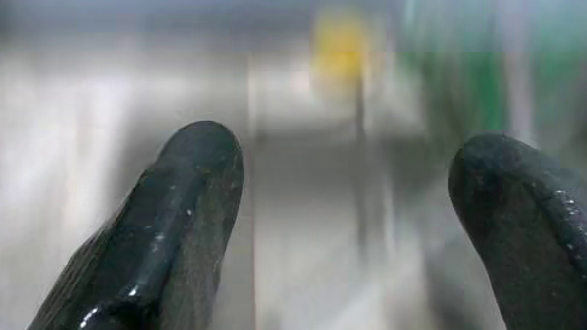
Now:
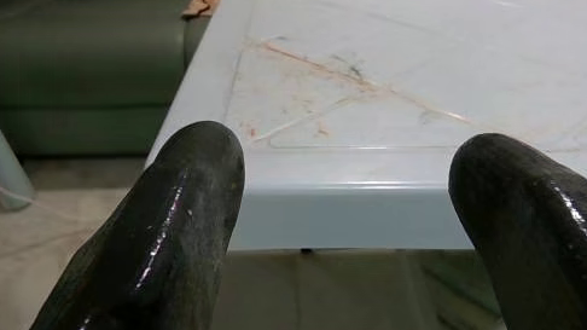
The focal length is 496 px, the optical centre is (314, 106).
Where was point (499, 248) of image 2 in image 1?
on the gripper
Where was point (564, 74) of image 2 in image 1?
out of view
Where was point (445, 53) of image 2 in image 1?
out of view
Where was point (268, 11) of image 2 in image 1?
out of view
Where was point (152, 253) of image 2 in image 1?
on the gripper
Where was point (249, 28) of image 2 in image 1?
out of view
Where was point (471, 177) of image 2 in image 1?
on the gripper
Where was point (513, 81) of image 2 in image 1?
out of view
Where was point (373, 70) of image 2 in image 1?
out of view
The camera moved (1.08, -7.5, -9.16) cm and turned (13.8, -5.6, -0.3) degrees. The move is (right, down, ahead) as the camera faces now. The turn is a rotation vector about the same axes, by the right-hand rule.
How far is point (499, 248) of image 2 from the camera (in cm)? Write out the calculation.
Match in image 1: it moves with the camera, so can't triangulate
Depth by eye ≈ 8.4 cm
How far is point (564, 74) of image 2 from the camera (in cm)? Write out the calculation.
Match in image 1: out of view, so can't triangulate
Depth by eye ≈ 35.2 cm
